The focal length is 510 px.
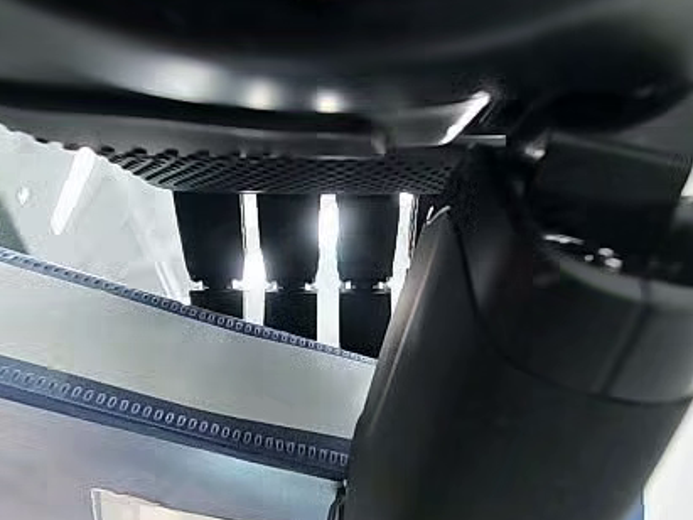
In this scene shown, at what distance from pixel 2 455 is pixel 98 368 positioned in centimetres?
2.9

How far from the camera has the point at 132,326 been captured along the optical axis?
11.6 cm

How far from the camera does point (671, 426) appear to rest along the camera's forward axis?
0.201 feet

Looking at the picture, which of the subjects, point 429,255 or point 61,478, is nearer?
point 429,255

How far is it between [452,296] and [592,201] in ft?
0.061

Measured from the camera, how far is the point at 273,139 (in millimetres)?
64

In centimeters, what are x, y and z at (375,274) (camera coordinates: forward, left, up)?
(14.4, -0.8, -0.4)

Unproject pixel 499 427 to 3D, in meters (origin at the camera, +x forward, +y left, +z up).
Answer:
(0.061, -0.019, -0.020)

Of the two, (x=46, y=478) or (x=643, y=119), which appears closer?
(x=643, y=119)

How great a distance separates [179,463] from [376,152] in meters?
0.077

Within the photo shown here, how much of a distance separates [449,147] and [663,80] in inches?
1.17

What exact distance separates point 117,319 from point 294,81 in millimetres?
83

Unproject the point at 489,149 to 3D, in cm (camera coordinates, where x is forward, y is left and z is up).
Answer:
(6.2, -1.7, 1.3)

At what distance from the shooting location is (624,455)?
0.061 meters

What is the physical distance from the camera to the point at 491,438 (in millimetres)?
62

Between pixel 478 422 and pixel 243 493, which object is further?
pixel 243 493

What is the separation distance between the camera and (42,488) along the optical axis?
0.114m

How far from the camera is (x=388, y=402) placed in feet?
0.244

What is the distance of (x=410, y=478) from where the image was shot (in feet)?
0.233

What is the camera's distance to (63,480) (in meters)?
0.112
